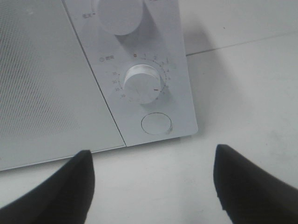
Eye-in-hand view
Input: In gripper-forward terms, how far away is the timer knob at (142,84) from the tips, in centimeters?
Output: 11.4 centimeters more.
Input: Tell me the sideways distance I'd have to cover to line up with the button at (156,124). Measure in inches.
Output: Best guess: 0.5 inches right.
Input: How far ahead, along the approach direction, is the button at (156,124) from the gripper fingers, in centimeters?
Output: It's 14.6 centimeters.
